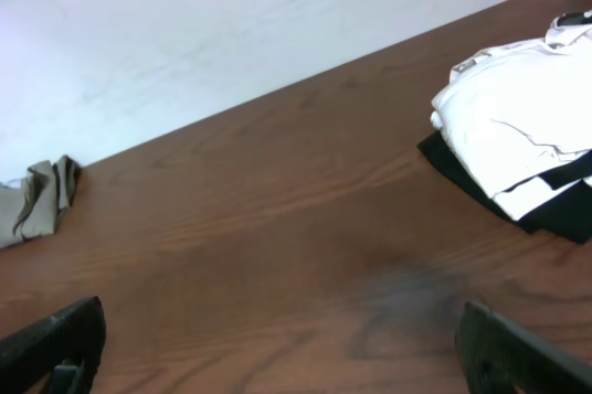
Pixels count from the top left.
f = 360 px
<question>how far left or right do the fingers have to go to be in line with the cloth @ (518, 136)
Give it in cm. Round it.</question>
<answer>right by 22cm</answer>
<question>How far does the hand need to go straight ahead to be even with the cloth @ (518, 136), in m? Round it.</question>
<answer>0.26m</answer>
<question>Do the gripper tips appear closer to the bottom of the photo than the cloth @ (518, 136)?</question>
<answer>yes</answer>
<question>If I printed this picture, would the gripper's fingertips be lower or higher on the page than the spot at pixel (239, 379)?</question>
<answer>higher</answer>
